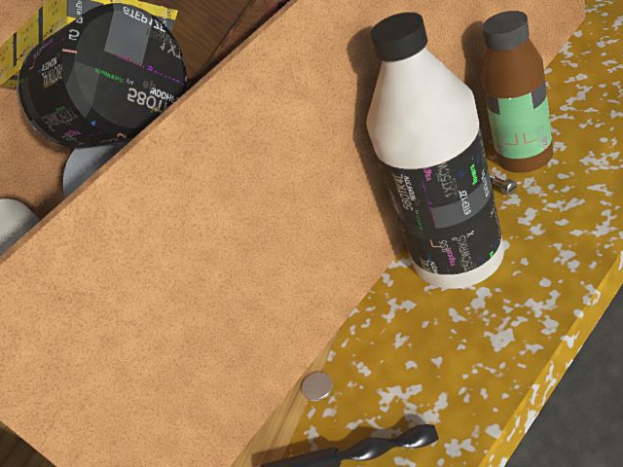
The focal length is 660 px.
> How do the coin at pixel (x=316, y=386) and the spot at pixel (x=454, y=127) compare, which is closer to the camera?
The spot at pixel (x=454, y=127).
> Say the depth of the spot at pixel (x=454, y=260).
Roughly 45.4 centimetres.
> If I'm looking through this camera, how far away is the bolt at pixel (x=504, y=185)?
Roughly 51.6 centimetres.
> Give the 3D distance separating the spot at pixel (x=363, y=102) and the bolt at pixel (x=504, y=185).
Roughly 14.8 centimetres.
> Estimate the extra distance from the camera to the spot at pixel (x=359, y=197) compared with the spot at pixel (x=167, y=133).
Roughly 13.3 centimetres.
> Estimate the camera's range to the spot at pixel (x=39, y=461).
Roughly 48.4 centimetres.
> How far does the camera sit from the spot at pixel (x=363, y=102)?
Roughly 43.6 centimetres.
